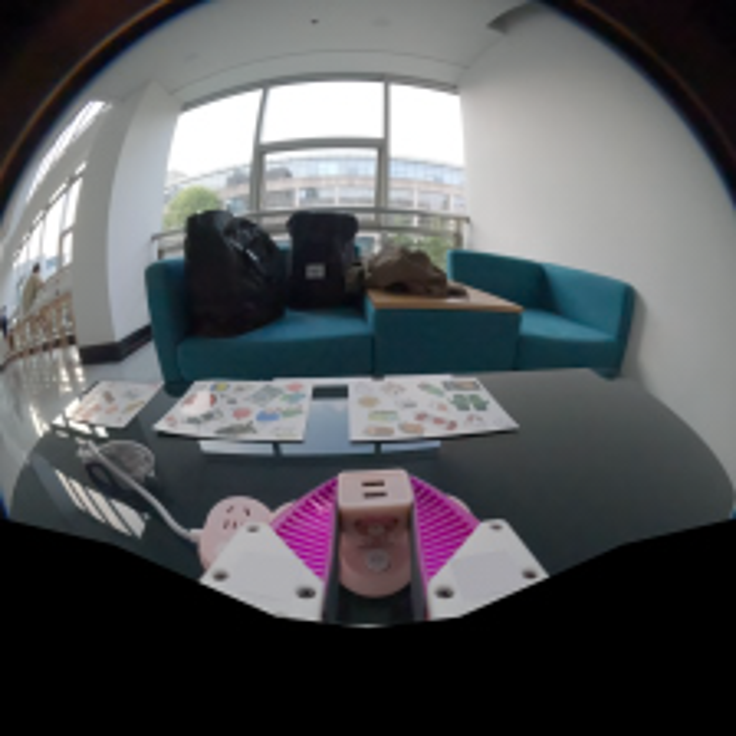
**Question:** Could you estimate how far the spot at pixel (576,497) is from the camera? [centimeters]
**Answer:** 20.3 cm.

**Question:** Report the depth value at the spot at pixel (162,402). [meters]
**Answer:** 0.357 m.

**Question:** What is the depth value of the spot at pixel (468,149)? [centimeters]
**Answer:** 214.5 cm.

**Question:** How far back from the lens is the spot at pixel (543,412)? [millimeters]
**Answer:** 353 mm.

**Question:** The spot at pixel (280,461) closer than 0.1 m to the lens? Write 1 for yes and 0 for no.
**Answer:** 0

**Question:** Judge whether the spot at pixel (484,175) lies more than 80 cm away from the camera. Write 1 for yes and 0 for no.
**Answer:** 1

